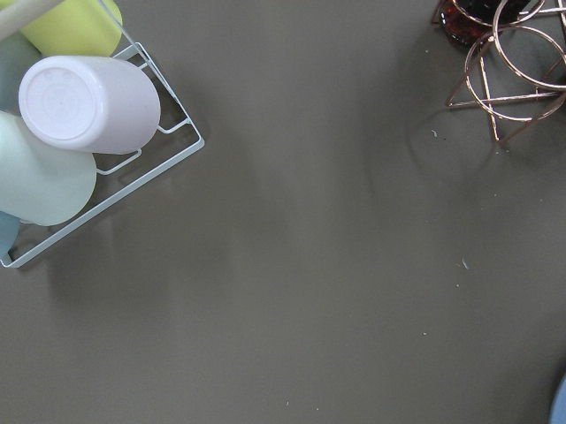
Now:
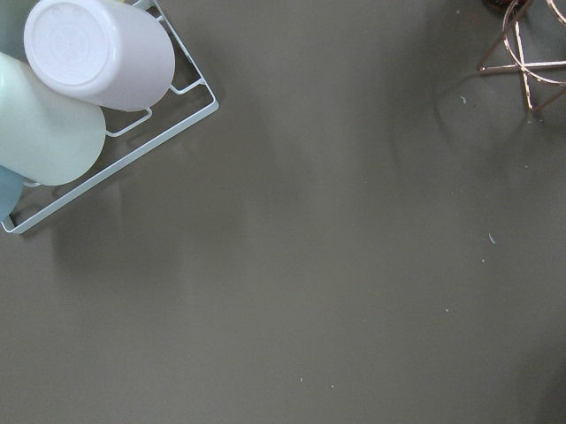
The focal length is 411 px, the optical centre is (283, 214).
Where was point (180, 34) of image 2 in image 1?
[167, 77]
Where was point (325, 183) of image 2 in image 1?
[306, 214]
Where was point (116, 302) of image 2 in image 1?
[109, 332]
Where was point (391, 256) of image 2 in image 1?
[369, 283]
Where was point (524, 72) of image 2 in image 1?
[491, 106]
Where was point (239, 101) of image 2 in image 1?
[223, 138]
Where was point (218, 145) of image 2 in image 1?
[205, 180]
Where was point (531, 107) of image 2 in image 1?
[497, 138]
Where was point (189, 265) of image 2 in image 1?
[178, 295]
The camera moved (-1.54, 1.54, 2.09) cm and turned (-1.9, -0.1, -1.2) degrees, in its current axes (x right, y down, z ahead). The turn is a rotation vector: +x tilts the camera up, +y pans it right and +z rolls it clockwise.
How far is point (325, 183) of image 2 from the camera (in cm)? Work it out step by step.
Same point in image 1: (306, 214)
Lens distortion: small
Without the rotation = (306, 214) rotated by (1.9, 0.1, 1.2) degrees = (307, 201)
Parallax in x = 307 - 325 = -18 px
Pixels from centre = 307 - 283 = 24 px
Depth = (focal length * move right - pixels from centre * move ahead) / parallax = (411 * (-1.54) - 24 * 2.09) / (-18) = (-632.94 - 50.16) / (-18) = -683.1 / (-18) = 38.0 cm
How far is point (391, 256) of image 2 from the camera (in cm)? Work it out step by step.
Same point in image 1: (369, 283)
Lens distortion: small
Without the rotation = (369, 283) rotated by (1.9, 0.1, 1.2) degrees = (368, 271)
Parallax in x = 368 - 391 = -23 px
Pixels from centre = 368 - 283 = 85 px
Depth = (focal length * move right - pixels from centre * move ahead) / parallax = (411 * (-1.54) - 85 * 2.09) / (-23) = (-632.94 - 177.65) / (-23) = -810.59 / (-23) = 35.2 cm
